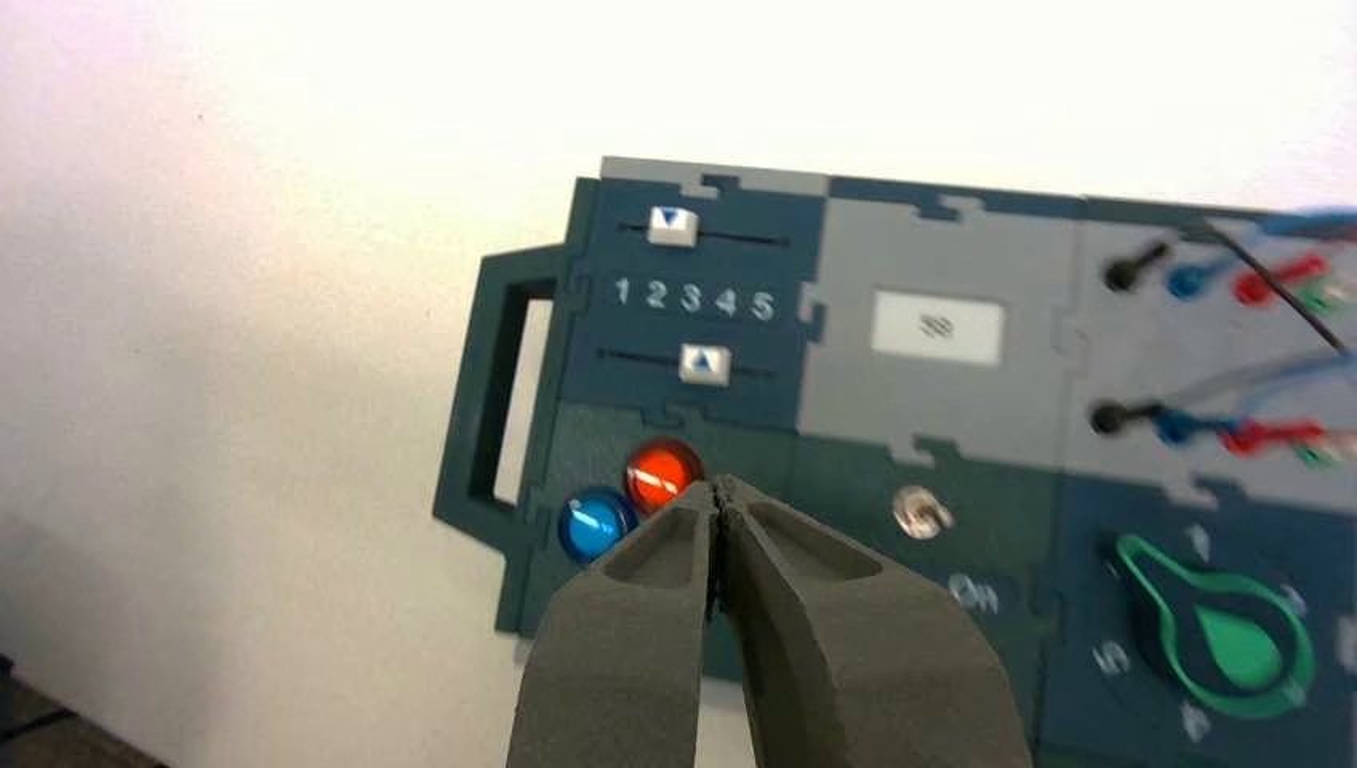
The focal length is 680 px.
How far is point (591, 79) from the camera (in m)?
0.412
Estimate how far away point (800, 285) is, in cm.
28.5
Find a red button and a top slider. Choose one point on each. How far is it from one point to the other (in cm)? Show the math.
Red button: at (661, 472), depth ≈ 27.1 cm
Top slider: at (671, 228), depth ≈ 28.2 cm
Gap in the image plane ≈ 10.0 cm
Depth gap = 28.2 − 27.1 = 1.1 cm
Distance = √(gap in the image plane² + depth gap²) = √(10.0² + 1.1²) = 10.1 cm
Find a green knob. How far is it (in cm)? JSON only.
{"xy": [1223, 631], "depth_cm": 22.1}
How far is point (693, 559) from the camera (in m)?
0.096
